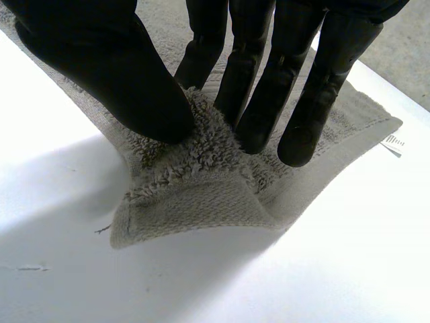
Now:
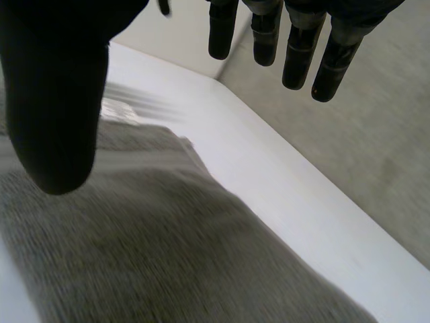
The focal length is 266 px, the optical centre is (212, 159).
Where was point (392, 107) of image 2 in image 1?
out of view
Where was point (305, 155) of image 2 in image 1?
out of view
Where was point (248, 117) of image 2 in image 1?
out of view
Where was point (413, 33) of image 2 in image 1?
out of view
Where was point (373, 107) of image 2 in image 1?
out of view
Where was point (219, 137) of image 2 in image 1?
out of view
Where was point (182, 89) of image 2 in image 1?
out of view
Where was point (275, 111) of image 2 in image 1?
out of view
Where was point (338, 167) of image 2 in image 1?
out of view
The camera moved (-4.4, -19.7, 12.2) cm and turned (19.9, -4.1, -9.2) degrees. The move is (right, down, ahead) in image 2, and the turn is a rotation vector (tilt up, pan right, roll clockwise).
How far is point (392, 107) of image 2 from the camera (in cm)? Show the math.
Same point in image 1: out of view, so can't triangulate
Depth ≈ 57.4 cm
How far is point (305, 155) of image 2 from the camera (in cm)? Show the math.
Same point in image 1: out of view, so can't triangulate
Depth ≈ 70.5 cm
